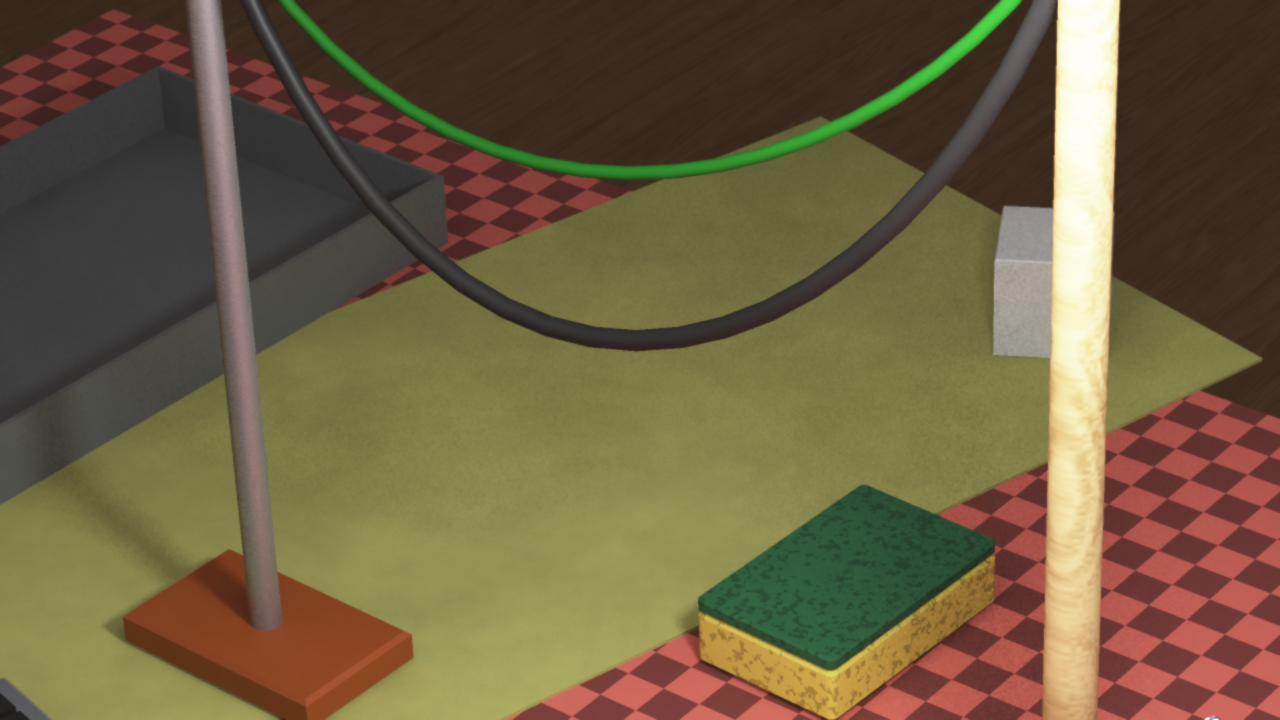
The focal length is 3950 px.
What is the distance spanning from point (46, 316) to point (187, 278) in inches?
2.65

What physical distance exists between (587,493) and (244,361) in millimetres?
214

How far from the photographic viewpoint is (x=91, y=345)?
1.74m

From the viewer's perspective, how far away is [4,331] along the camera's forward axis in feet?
5.76

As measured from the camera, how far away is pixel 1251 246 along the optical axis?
3156 mm

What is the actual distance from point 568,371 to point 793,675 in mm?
266

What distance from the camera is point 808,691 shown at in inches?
58.62

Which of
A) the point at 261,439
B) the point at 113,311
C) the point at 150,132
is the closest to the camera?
the point at 261,439

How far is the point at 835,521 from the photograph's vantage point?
5.095 feet

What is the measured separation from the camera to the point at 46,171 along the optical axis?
186.3 cm

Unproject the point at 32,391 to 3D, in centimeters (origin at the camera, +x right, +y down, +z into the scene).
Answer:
(-26.3, 1.4, 171.0)

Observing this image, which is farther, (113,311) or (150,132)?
(150,132)

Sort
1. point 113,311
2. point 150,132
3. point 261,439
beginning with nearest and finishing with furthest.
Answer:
point 261,439
point 113,311
point 150,132

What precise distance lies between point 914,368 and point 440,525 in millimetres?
229

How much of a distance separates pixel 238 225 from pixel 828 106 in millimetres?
1981

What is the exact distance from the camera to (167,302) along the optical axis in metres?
1.77

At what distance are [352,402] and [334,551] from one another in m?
0.12

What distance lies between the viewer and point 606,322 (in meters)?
1.75

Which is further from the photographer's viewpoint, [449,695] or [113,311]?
[113,311]

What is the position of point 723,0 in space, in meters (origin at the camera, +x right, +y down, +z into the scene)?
(0.075, -0.325, 3.572)

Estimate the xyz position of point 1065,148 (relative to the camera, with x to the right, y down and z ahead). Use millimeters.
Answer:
(124, -62, 1151)

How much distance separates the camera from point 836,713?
148.7cm

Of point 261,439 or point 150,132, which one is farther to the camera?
point 150,132
